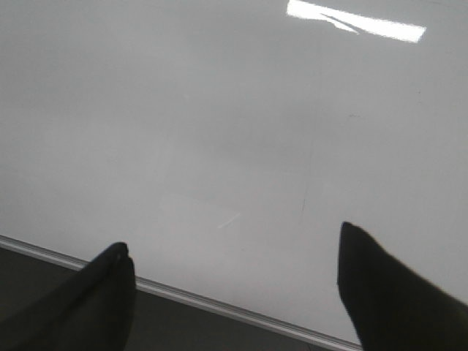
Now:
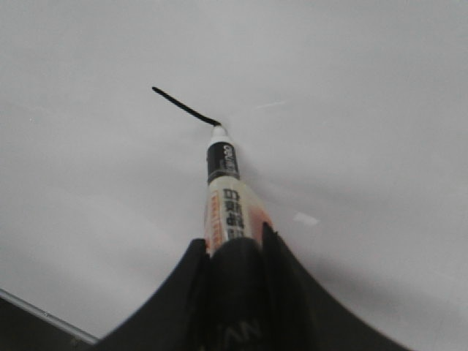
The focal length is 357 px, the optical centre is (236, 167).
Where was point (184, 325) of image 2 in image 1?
on the gripper
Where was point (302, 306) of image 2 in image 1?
on the gripper
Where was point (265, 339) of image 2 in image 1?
on the gripper
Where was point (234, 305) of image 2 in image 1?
on the gripper
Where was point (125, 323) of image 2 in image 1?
on the gripper
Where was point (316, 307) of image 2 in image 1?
on the gripper
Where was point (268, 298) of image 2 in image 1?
on the gripper
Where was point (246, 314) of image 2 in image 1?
on the gripper
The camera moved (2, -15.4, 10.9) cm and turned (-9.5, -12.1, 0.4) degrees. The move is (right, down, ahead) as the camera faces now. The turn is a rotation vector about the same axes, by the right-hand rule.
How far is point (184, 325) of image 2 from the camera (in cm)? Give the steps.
Match in image 1: it moves with the camera, so can't triangulate
Depth ≈ 7.0 cm
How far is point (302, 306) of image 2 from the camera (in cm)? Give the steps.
Match in image 1: it moves with the camera, so can't triangulate
Depth ≈ 7.7 cm
